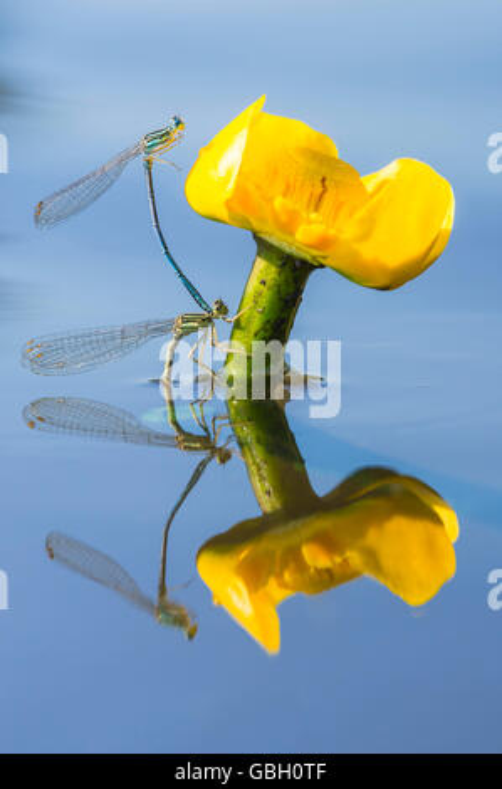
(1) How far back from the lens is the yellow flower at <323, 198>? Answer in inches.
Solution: ~10.0 inches
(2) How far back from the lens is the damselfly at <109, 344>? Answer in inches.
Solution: ~11.5 inches
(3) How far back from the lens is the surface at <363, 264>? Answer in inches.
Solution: ~10.0 inches
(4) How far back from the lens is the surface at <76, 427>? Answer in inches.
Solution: ~10.3 inches
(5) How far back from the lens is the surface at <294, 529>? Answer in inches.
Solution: ~8.6 inches
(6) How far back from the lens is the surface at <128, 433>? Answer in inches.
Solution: ~10.2 inches
